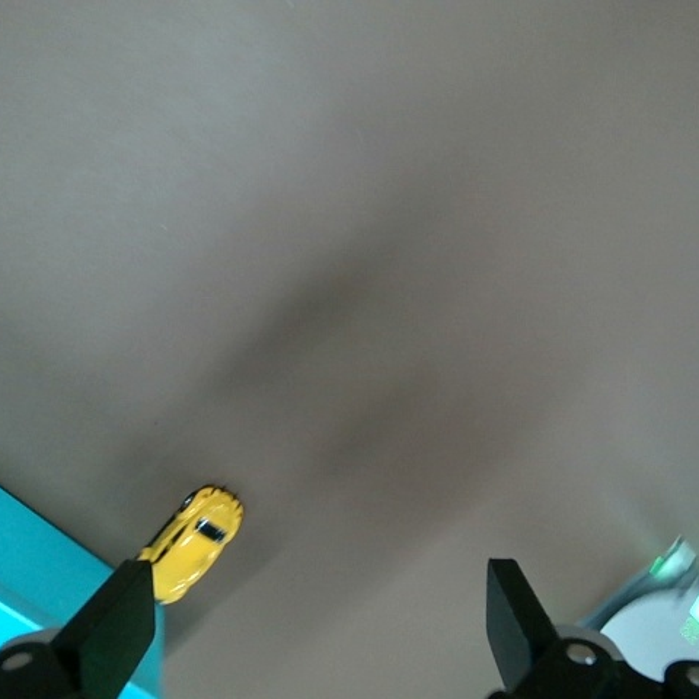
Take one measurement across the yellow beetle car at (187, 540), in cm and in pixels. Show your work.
Real span ≈ 4.8 cm
Opposite edges: (166, 523), (213, 562)
Span in the image = √((213 - 166)² + (562 - 523)²) = 61 px
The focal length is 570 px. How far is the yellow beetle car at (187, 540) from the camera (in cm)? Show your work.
Depth = focal length × real span / span in the image = 570 × 4.8 / 61 = 44.9 cm
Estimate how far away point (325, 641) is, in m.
0.53
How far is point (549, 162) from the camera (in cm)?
42.4
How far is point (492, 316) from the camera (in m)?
0.45
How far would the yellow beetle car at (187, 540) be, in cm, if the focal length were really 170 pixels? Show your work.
Depth = focal length × real span / span in the image = 170 × 4.8 / 61 = 13.4 cm
